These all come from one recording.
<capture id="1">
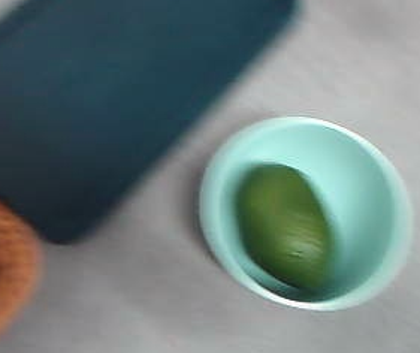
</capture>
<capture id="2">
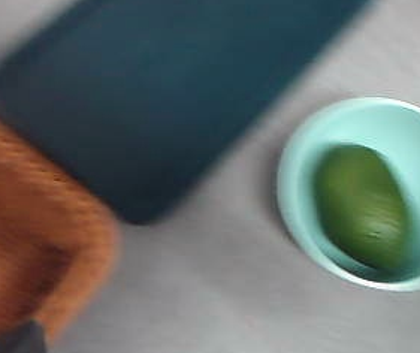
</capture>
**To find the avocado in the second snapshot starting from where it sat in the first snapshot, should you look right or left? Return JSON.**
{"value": "right"}

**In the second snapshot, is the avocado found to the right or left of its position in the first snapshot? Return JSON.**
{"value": "right"}

